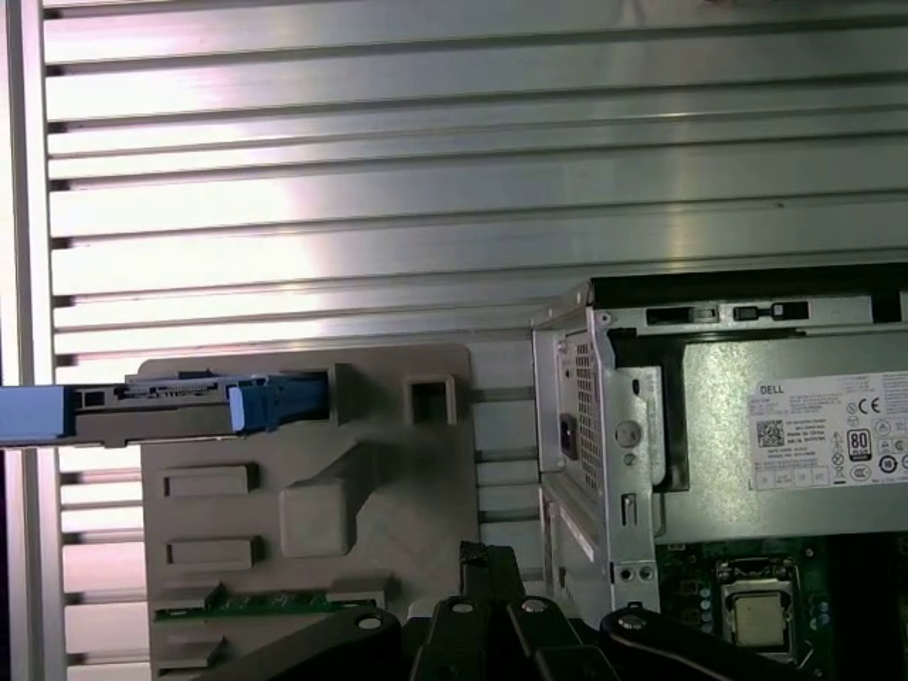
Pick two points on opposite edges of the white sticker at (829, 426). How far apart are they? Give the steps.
True span ≈ 4.1 cm
Edge pixels: (826, 377), (833, 485)
Span in pixels = √((833 − 826)² + (485 − 377)²) = 108 px
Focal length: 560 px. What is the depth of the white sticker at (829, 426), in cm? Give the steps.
Distance = focal length × true span ÷ span in pixels = 560 × 4.1 ÷ 108 = 21.3 cm
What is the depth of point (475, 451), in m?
0.372
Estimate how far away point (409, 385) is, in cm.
32.8
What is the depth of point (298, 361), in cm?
37.0
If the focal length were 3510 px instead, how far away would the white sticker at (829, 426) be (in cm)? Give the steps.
Distance = focal length × true span ÷ span in pixels = 3510 × 4.1 ÷ 108 = 133.2 cm
